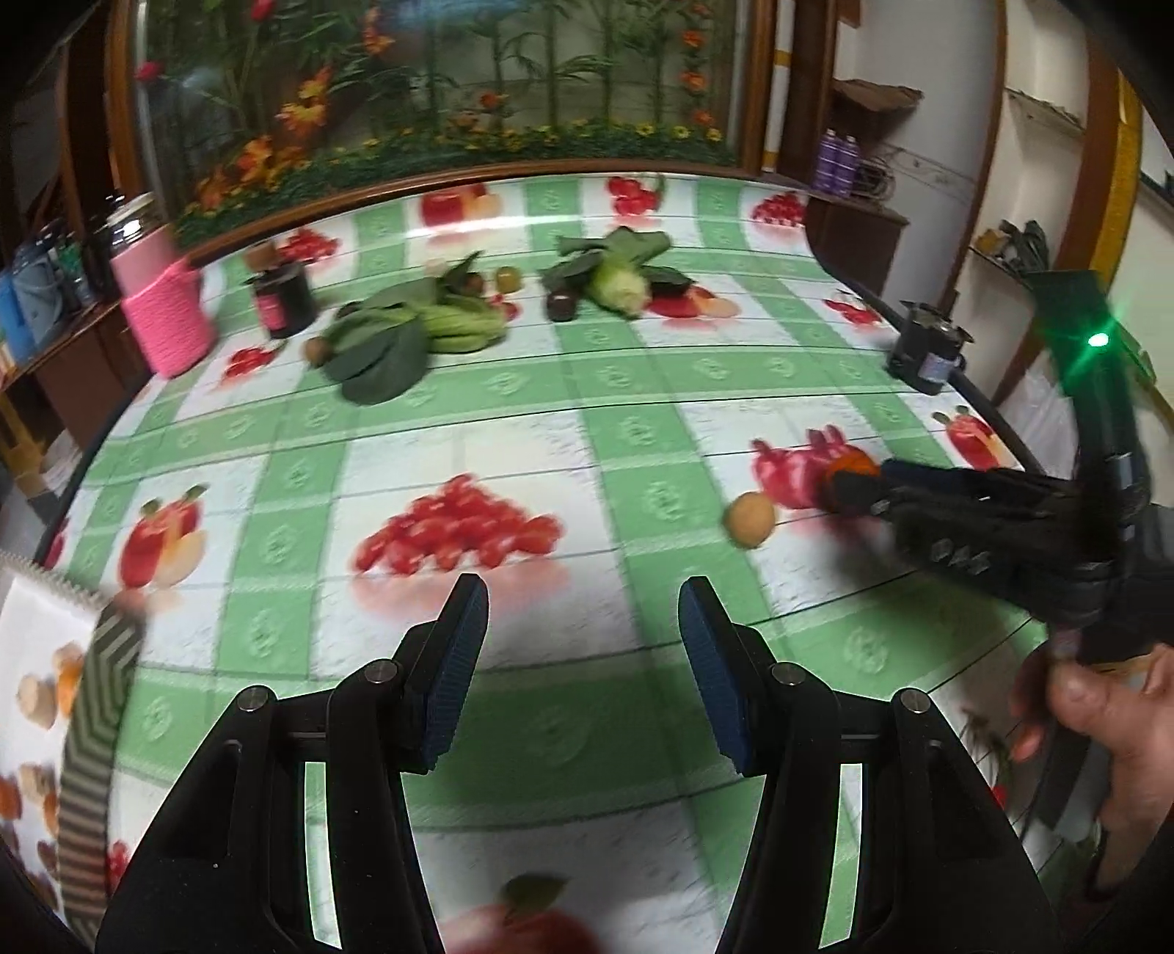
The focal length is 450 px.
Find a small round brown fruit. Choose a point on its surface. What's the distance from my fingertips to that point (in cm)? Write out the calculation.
Where the fingertips would meet: at (580, 597), depth: about 13.1 cm
Small round brown fruit: at (748, 518), depth: about 18.8 cm
Forward = object depth - fingertip depth = 18.8 - 13.1 = 5.7 cm
Right of the fingertips: about 7.3 cm
Down from the fingertips: about -1.8 cm
Total distance = sqrt(forward^2 + right^2 + down^2) = sqrt(5.7^2 + 7.3^2 + (-1.8)^2) = 9.4 cm
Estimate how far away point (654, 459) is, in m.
0.233
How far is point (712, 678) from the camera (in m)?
0.087
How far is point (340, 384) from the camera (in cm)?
27.6
